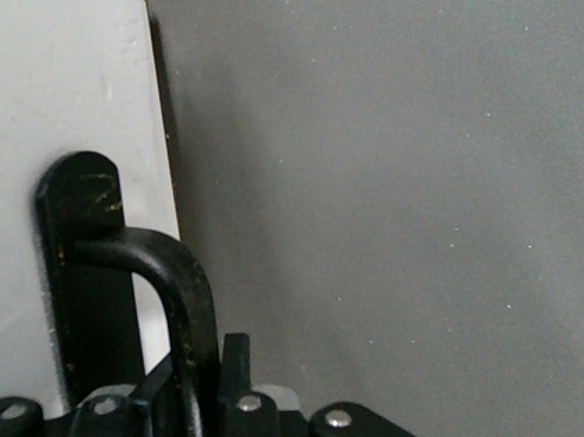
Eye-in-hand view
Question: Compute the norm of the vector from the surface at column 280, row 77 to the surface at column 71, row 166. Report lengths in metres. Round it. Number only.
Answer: 0.17

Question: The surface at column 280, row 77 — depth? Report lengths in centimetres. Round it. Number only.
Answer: 28

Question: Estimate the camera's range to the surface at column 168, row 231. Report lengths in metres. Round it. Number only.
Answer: 0.18

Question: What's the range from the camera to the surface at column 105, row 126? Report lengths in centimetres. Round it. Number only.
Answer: 15

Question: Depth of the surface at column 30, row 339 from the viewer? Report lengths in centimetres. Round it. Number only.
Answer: 13

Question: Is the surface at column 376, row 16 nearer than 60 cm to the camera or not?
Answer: yes

